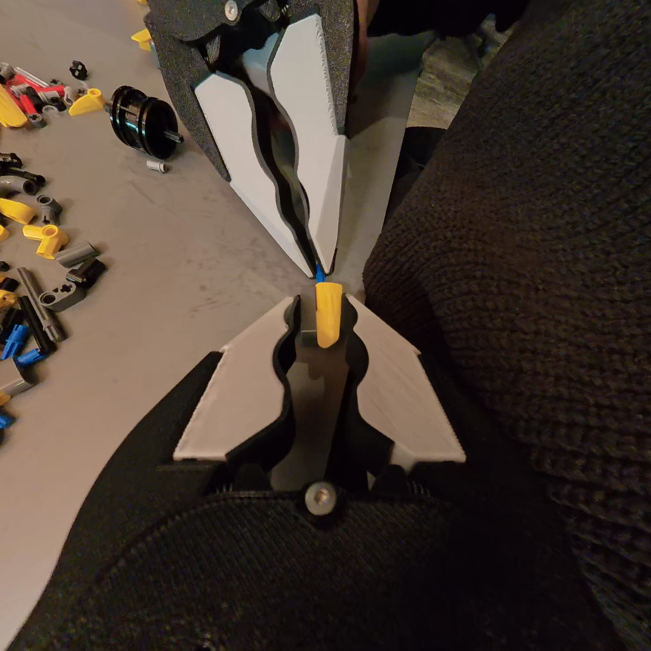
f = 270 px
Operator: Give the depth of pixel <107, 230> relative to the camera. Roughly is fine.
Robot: Approx. 15 centimetres
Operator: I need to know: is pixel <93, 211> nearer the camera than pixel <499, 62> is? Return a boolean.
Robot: False
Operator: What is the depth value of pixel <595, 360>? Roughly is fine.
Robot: Approx. 7 centimetres
